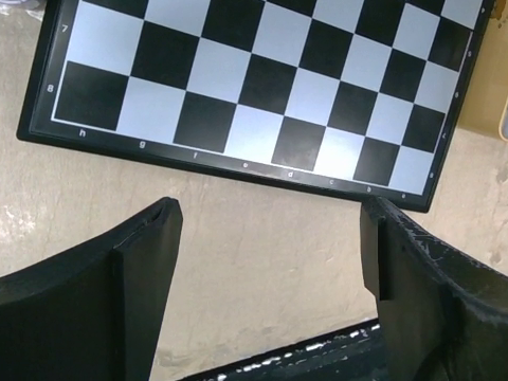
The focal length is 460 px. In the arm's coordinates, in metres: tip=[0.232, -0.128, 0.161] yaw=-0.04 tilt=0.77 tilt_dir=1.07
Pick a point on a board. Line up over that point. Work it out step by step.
Board: pixel (269, 2)
Where the gripper would land: (197, 140)
Error right in the image ≈ 0.045 m
Error up in the image ≈ 0.081 m
Image right, in the arm's axes = (cos(yaw), sin(yaw)) = (cos(-0.04), sin(-0.04)) = (0.999, -0.040)
Image up, in the arm's axes = (-sin(yaw), cos(yaw)) = (0.040, 0.999)
Move = error right × image right + error up × image up = 0.045 × (0.999, -0.040) + 0.081 × (0.040, 0.999) = (0.048, 0.079) m
New position = tip + move = (0.232, -0.128) + (0.048, 0.079) = (0.280, -0.049) m
Length of the move = √(0.048² + 0.079²) = 0.092 m
Lined up before moving (within 0.02 m)? 0.092 ≥ 0.02, so no
